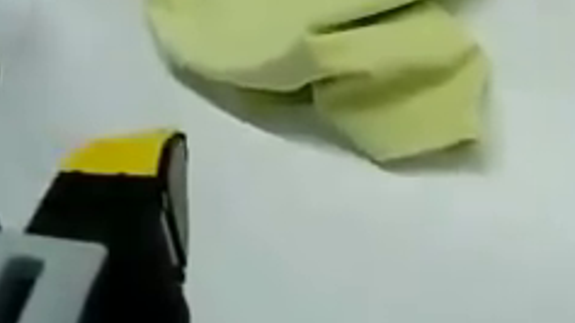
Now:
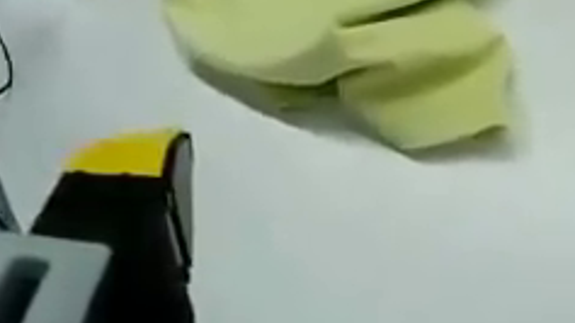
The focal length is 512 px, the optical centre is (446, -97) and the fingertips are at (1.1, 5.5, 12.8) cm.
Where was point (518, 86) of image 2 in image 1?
[493, 97]
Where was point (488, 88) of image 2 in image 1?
[462, 99]
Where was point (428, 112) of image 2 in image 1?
[400, 123]
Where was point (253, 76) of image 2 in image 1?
[231, 81]
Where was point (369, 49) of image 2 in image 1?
[342, 57]
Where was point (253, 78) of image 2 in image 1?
[231, 84]
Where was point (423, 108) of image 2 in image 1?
[395, 118]
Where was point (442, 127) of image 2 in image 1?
[414, 139]
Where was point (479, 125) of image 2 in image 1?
[450, 138]
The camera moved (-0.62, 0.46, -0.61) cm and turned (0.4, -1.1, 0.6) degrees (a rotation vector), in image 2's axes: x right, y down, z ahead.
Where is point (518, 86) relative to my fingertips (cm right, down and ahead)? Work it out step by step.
Match in image 1: (493, 97)
Lens distortion: too large to triangulate
Depth by eye ≈ 21.8 cm
Right of the camera ≈ 3.2 cm
Down from the camera ≈ 8.2 cm
From the fingertips = (right, down, depth) − fingertips = (3.2, 8.2, 21.8) − (1.1, 5.5, 12.8) = (2.1, 2.7, 9.0) cm
Between the fingers? no
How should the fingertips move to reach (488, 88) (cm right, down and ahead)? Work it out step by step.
Match in image 1: (462, 99)
Lens distortion: too large to triangulate
Depth by eye ≈ 21.3 cm
Right of the camera ≈ 1.9 cm
Down from the camera ≈ 8.1 cm
From the fingertips = (right, down, depth) − fingertips = (1.9, 8.1, 21.3) − (1.1, 5.5, 12.8) = (0.8, 2.6, 8.5) cm
Between the fingers? no
